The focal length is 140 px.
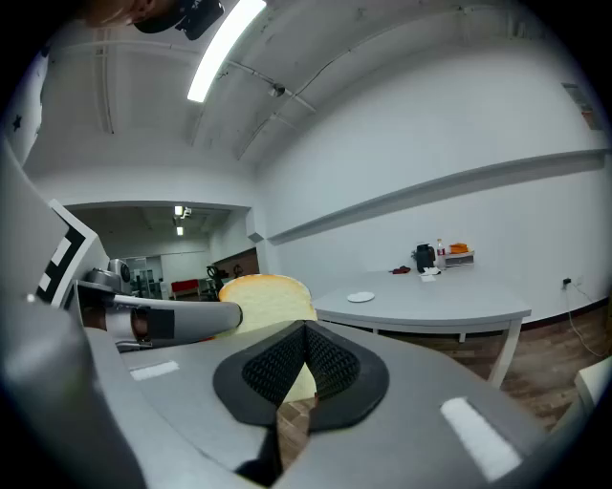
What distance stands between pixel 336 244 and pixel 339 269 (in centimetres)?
31.6

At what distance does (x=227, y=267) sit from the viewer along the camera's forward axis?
180.47 inches

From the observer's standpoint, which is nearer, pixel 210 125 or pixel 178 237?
pixel 210 125

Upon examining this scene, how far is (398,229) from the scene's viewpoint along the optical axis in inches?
48.70

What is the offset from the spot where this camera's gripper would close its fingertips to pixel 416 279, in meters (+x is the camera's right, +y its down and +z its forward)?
(0.749, 0.176, 0.722)

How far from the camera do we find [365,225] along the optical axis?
1464 millimetres

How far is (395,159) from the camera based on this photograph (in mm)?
1068

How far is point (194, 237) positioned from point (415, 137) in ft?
23.62

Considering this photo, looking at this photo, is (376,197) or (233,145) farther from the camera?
(233,145)

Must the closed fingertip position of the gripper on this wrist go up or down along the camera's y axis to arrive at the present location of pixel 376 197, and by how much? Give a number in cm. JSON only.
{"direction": "up", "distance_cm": 50.5}

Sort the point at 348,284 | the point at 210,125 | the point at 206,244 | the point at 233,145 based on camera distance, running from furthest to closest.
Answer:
1. the point at 206,244
2. the point at 233,145
3. the point at 210,125
4. the point at 348,284

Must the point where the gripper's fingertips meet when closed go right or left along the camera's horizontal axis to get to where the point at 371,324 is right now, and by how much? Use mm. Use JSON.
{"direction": "right", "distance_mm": 275}

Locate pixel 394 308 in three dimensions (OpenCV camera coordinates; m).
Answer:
(0.376, 0.273, 0.537)

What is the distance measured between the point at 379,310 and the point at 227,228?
181.74 inches

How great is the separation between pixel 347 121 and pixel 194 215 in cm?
485.6

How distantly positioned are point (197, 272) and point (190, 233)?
168.0 cm

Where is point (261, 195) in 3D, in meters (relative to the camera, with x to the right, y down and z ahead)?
(-0.846, -0.944, 2.557)

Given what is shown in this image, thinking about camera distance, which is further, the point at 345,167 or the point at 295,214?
the point at 295,214

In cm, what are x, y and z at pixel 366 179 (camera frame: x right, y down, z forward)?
(58.3, -65.0, 127.5)

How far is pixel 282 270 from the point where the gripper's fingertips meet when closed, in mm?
2456

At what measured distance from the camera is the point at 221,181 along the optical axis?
83.10 inches

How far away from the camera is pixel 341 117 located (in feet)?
4.46

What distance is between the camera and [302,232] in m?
2.11

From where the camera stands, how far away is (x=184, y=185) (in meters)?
1.69

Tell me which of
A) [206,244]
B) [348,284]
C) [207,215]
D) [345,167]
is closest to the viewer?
[348,284]

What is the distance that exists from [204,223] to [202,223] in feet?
0.55

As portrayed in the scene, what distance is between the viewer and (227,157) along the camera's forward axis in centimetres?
220.2
